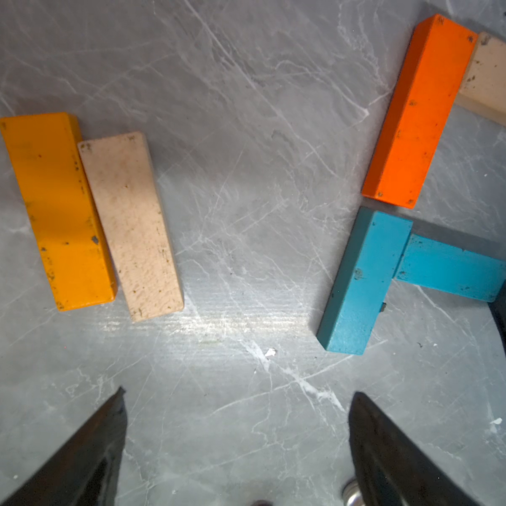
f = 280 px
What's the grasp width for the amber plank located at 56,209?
0.030 m
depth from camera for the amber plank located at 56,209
0.133 m
